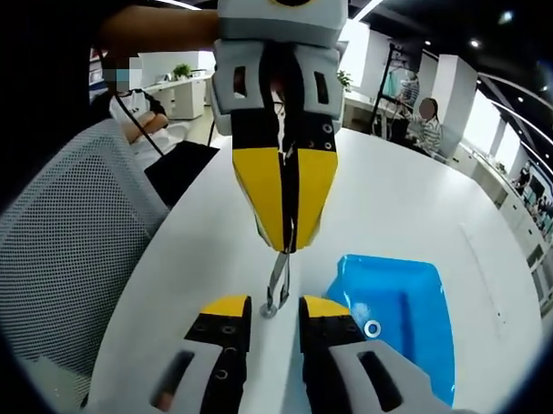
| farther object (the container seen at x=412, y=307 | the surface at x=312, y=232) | the container seen at x=412, y=307 |
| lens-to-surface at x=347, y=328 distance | 3 inches |
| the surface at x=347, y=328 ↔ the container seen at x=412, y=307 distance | 6 inches |
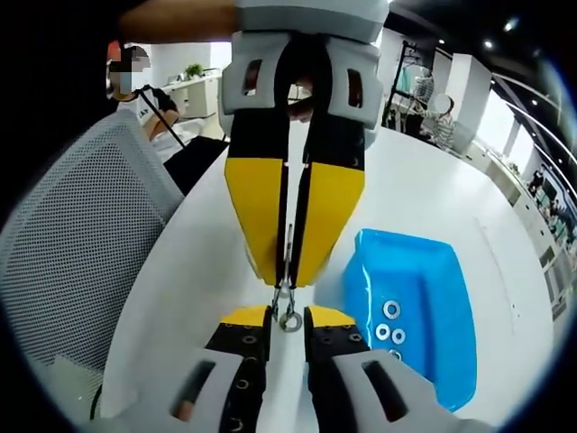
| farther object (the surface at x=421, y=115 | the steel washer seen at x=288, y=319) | the surface at x=421, y=115 |
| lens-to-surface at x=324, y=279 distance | 7 inches |
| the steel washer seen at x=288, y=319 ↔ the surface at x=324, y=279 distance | 2 inches |
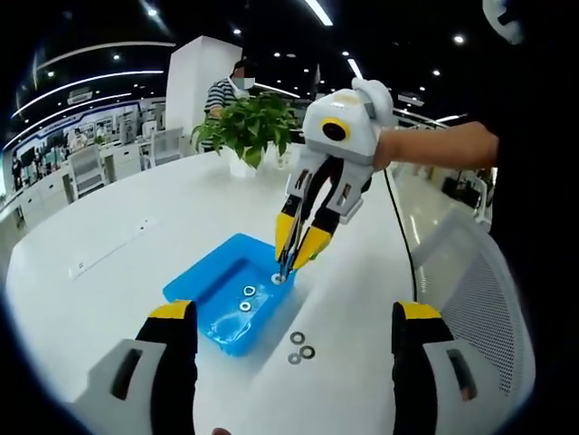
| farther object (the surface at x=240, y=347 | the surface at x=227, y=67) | the surface at x=227, y=67 |
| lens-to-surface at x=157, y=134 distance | 73 inches |
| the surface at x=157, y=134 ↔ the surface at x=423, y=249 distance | 110 inches |
